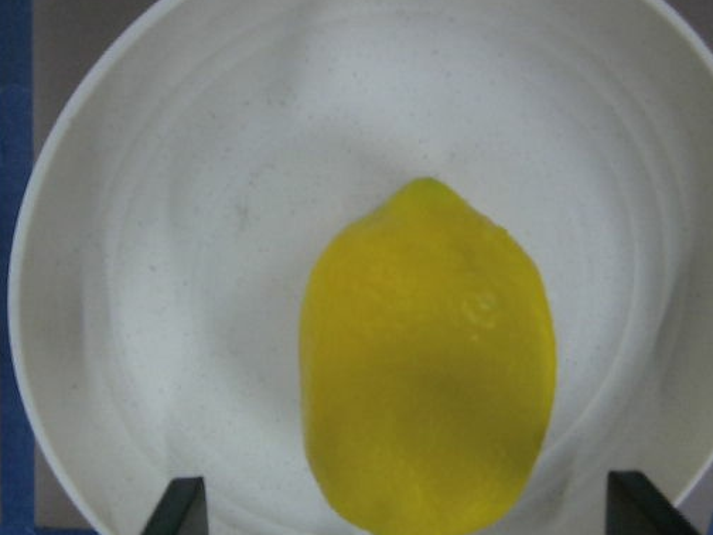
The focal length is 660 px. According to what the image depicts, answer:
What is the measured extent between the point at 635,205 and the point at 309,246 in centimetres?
9.4

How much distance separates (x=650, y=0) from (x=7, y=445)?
0.691 ft

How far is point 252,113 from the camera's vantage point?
0.558 feet

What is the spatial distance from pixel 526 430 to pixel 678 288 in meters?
0.085

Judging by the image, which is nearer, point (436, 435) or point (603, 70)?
point (436, 435)

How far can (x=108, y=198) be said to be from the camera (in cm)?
16.6

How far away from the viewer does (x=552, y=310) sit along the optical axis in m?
0.199

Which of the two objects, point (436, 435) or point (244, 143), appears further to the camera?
point (244, 143)

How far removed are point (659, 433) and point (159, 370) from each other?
0.150 meters

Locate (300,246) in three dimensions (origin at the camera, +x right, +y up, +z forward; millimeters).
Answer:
(-16, 6, 183)

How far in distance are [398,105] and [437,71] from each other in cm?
1.4

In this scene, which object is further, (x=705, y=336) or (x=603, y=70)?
(x=705, y=336)

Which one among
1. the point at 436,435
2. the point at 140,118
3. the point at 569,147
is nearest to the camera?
the point at 436,435

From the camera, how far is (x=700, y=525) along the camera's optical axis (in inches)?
9.24

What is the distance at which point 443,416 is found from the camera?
137 millimetres

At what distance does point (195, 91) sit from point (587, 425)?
15.4 centimetres

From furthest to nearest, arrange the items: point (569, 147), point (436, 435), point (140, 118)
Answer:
point (569, 147) > point (140, 118) > point (436, 435)

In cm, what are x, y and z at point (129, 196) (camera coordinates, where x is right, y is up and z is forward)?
(-5.9, 1.8, 16.9)

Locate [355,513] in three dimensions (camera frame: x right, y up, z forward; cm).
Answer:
(0.0, -5.5, 15.0)

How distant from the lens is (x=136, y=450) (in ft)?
0.607

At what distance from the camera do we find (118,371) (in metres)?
0.182

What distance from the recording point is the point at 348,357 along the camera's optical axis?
140mm

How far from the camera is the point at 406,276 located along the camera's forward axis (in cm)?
13.6
